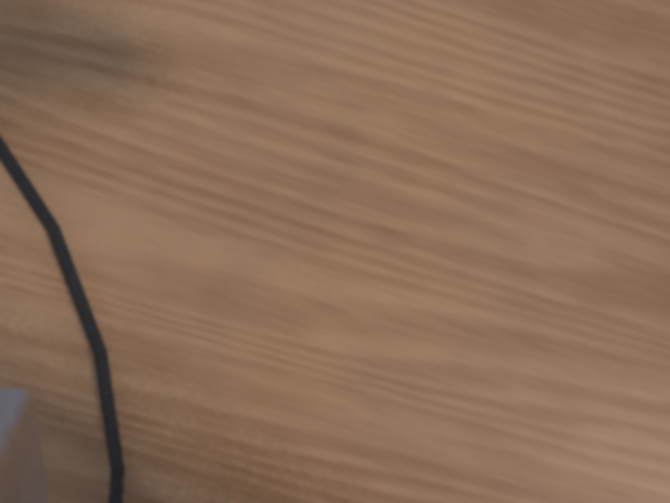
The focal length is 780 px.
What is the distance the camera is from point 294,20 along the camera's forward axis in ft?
0.796

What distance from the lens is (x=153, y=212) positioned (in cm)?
23.9

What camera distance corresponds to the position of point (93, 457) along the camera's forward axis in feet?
0.779

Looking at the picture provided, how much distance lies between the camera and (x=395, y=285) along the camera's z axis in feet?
0.807

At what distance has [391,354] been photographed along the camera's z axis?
0.246 meters

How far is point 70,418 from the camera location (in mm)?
237

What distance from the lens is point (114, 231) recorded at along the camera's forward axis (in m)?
0.238

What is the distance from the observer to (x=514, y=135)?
0.818 feet

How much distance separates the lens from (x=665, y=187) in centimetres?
25.4
